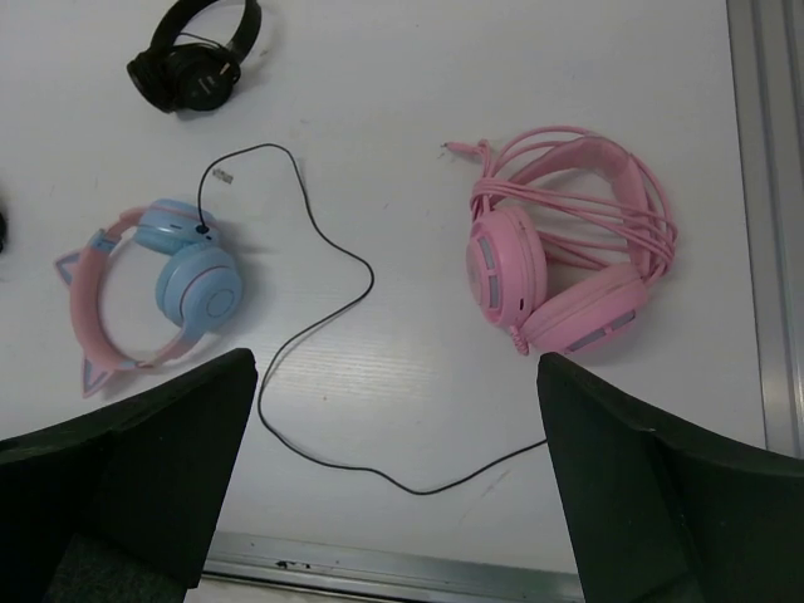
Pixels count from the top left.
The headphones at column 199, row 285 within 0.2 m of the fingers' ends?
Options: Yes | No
No
